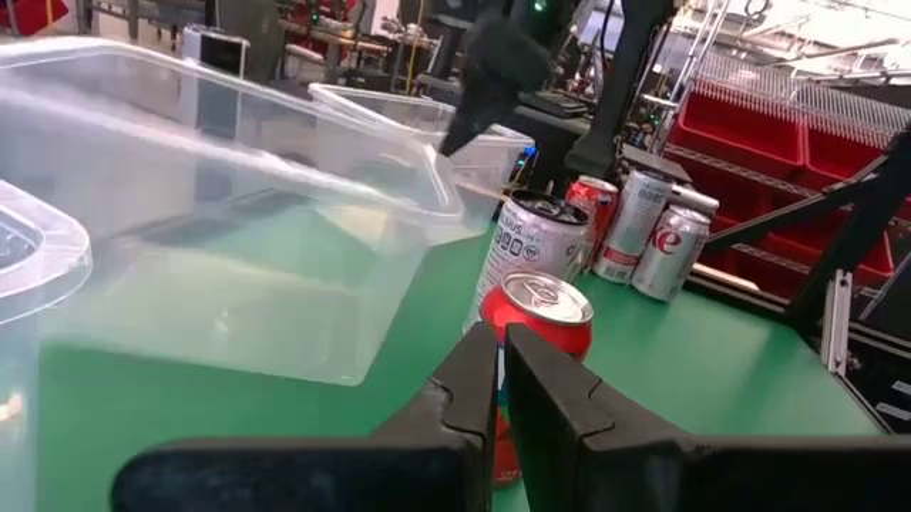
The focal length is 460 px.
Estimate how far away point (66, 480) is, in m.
0.214
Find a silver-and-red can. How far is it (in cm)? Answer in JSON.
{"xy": [592, 194], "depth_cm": 59.1}
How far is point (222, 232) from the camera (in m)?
0.243
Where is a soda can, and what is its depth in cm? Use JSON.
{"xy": [681, 232], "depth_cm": 58.0}
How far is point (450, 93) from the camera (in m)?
1.136
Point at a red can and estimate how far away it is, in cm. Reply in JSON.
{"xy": [533, 299], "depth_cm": 24.3}
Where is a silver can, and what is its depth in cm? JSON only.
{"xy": [543, 226], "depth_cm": 27.5}
